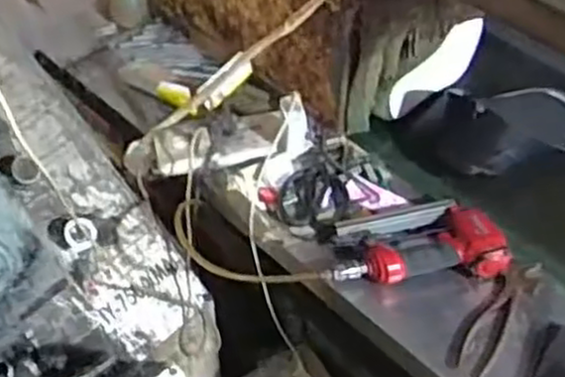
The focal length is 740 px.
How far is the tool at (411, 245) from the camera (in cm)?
84.7
